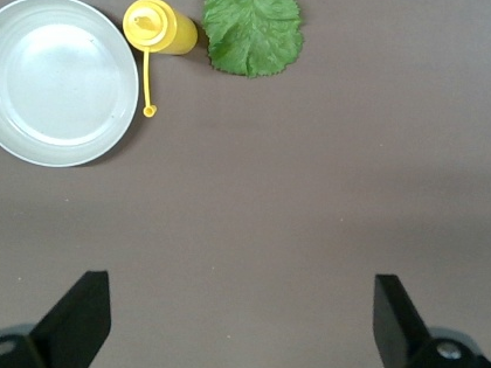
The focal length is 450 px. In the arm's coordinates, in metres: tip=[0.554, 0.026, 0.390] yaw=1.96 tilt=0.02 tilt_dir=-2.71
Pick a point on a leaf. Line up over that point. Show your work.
Leaf: at (253, 19)
Where the gripper would land: (263, 138)
Gap right in the picture ≈ -0.010 m
Gap up in the picture ≈ 0.141 m
Picture right, in the arm's axes = (cos(yaw), sin(yaw)) = (cos(1.96), sin(1.96)) = (-0.379, 0.925)
Picture up, in the arm's axes = (-sin(yaw), cos(yaw)) = (-0.925, -0.379)
Move = gap right × picture right + gap up × picture up = -0.010 × (-0.379, 0.925) + 0.141 × (-0.925, -0.379) = (-0.127, -0.063) m
Target = tip + move = (0.554, 0.026) + (-0.127, -0.063) = (0.427, -0.037) m
Length of the move = √((-0.127)² + (-0.063)²) = 0.142 m
Lined up before the move (within 0.02 m)? 0.142 ≥ 0.02, so no
